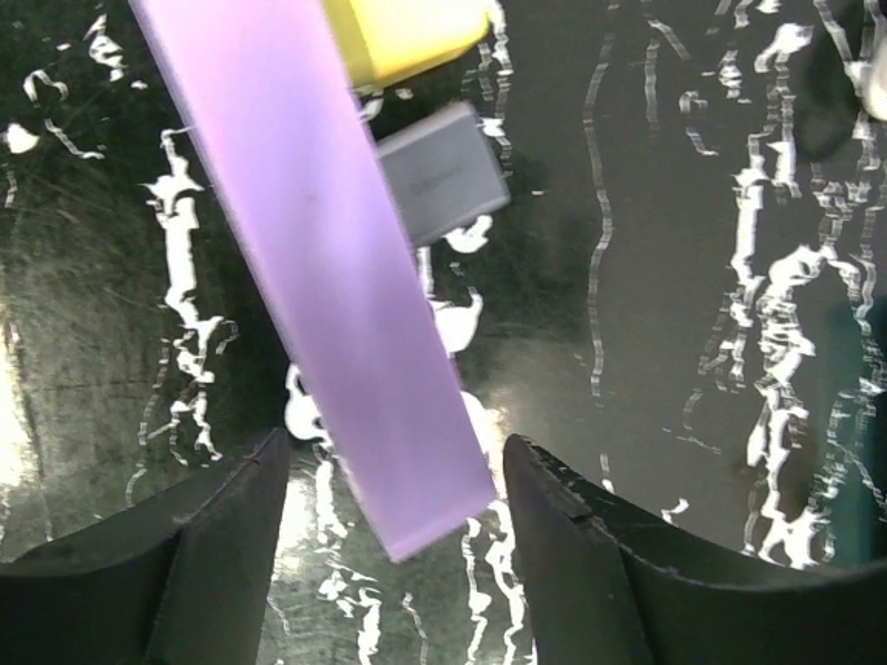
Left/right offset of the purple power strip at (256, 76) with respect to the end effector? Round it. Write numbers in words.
Left: one inch.
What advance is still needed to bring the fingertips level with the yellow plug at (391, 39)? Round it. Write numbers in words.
Three inches.
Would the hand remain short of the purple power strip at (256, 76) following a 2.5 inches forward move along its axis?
No.
